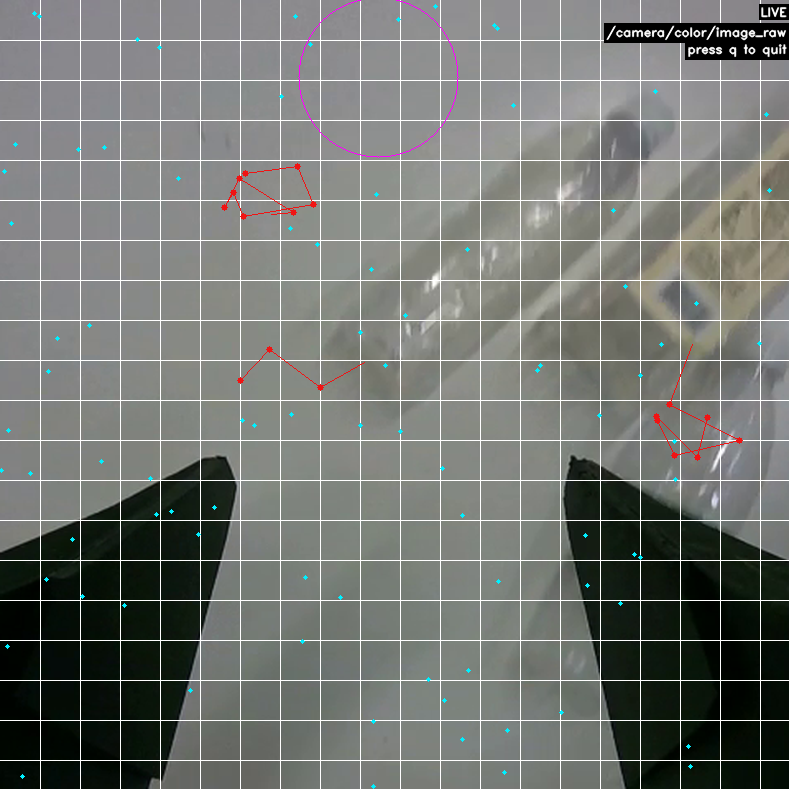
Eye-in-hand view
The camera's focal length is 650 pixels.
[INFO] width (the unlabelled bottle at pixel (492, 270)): 2.7 in
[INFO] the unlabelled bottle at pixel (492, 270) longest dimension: 9.9 in
